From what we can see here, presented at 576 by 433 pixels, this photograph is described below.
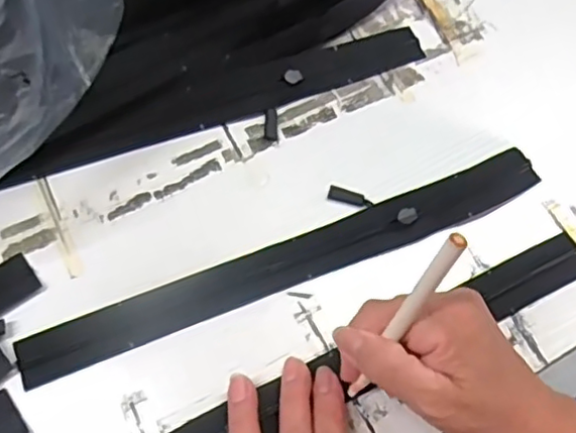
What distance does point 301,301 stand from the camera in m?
0.395

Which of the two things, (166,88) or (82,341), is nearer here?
(82,341)

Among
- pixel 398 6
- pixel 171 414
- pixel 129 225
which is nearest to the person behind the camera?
pixel 171 414

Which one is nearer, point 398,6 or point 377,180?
point 377,180

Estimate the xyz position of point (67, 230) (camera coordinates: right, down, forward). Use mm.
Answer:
(-141, 9, 410)

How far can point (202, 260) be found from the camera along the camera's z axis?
1.336 feet

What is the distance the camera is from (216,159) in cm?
43.6

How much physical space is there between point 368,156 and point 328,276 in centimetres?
9.1

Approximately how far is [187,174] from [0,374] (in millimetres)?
165

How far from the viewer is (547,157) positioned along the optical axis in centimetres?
43.9

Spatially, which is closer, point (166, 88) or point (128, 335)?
point (128, 335)

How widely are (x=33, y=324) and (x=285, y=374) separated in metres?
0.152

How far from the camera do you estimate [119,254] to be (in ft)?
1.328

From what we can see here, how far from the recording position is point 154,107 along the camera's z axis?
17.29 inches

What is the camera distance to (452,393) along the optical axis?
1.022 ft

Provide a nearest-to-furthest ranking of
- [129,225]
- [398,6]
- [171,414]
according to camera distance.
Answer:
[171,414] < [129,225] < [398,6]

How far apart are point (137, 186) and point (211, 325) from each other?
109 mm

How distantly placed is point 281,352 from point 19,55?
0.715 ft

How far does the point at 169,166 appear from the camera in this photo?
0.433 m

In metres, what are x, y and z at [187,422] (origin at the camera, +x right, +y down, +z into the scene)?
(-0.057, 0.117, 0.363)

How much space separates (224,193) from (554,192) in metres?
0.223

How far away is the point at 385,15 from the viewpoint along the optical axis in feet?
1.627

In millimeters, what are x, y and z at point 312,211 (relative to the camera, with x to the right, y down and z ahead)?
(16, -3, 419)
